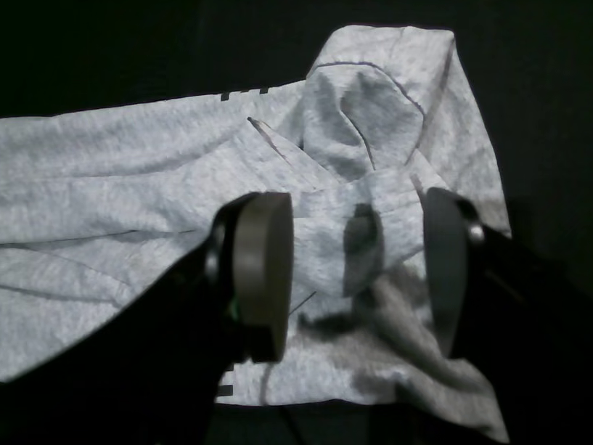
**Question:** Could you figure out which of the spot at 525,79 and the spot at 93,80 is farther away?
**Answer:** spot at 93,80

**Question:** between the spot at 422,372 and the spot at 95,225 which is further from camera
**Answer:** spot at 95,225

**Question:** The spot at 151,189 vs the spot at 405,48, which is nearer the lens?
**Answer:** spot at 405,48

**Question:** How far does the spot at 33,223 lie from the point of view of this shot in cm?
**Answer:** 28.9

